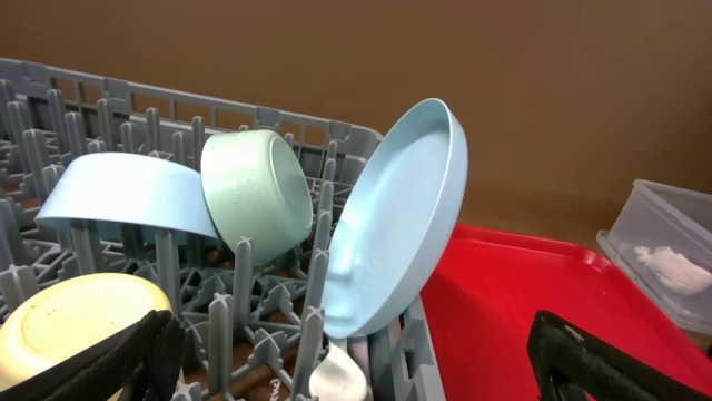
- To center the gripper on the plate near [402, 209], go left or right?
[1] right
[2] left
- 1
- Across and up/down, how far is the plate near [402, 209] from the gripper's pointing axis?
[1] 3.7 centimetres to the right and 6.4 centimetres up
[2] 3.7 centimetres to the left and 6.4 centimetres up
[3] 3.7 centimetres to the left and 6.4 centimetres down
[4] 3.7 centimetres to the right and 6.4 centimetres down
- 4
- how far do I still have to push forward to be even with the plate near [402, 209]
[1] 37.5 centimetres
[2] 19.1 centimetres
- 2
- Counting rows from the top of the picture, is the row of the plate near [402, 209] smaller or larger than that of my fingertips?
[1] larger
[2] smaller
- 2
